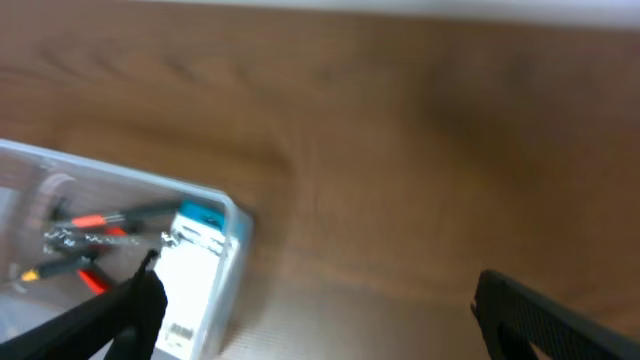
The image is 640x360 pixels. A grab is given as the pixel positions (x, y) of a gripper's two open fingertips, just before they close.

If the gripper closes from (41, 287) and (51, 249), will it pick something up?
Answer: Yes

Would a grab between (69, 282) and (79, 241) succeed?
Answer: Yes

